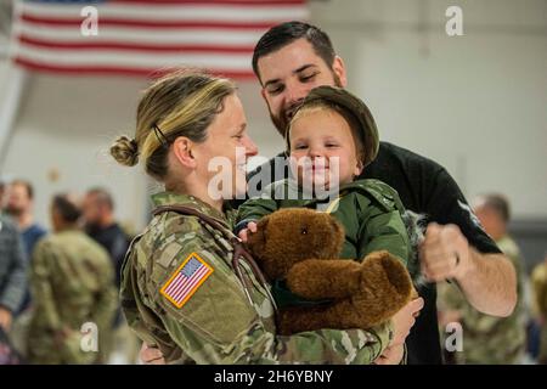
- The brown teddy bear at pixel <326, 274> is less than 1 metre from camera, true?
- No.
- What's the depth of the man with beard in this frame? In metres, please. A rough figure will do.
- 2.5 metres.
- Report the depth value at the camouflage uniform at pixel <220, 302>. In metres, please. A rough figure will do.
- 2.2 metres.
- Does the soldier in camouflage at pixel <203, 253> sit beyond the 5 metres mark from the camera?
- No.
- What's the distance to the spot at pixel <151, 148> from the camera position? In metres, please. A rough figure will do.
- 2.3 metres.
